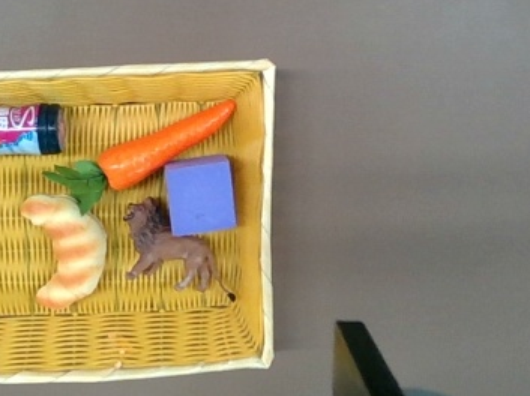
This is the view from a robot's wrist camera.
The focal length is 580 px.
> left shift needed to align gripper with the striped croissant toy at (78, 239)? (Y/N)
Y
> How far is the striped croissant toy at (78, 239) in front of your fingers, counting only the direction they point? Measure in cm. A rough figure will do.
38 cm
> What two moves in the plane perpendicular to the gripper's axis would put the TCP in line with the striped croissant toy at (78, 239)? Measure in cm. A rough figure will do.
left: 11 cm, then down: 10 cm
